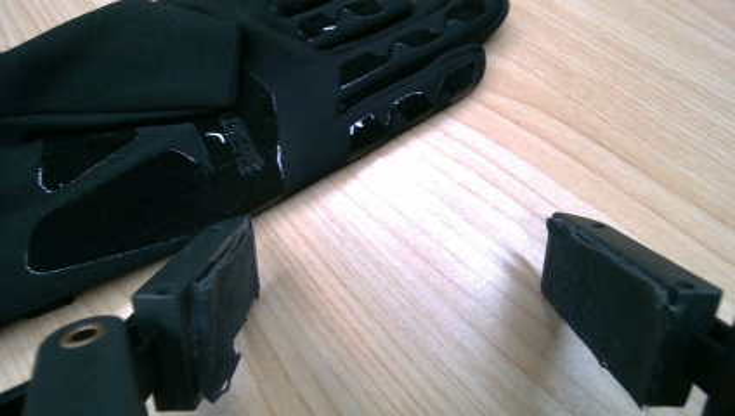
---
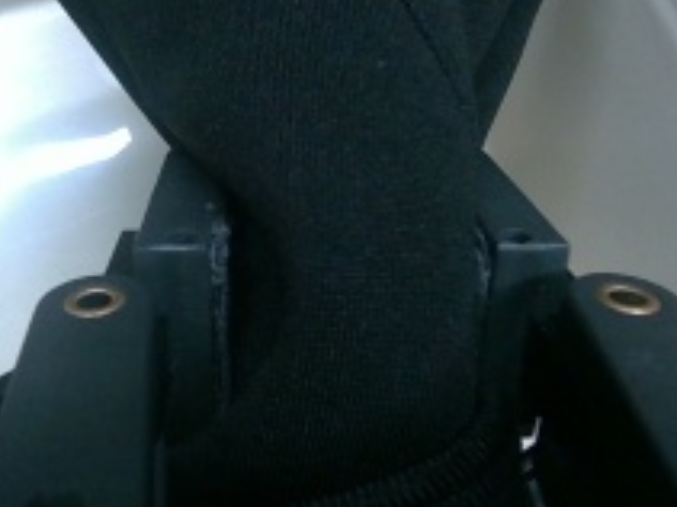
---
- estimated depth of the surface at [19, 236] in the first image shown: 4.1 inches
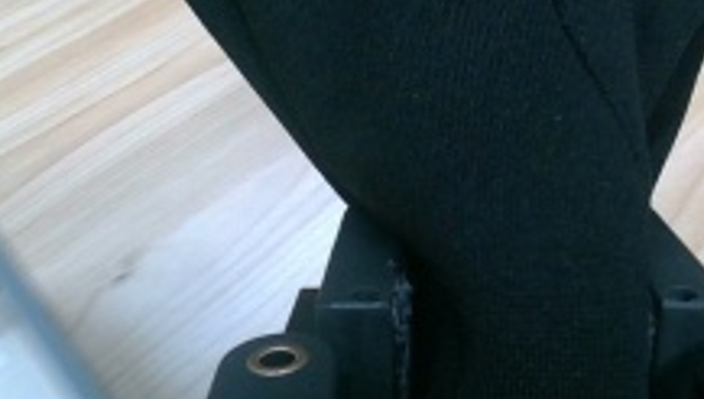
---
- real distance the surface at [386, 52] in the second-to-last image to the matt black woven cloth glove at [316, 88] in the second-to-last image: 0.4 inches
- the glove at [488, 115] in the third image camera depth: 3.2 inches
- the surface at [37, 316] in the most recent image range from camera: 10.0 inches
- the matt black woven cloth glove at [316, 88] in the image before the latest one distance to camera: 3.2 inches
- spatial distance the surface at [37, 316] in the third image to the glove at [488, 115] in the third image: 8.5 inches
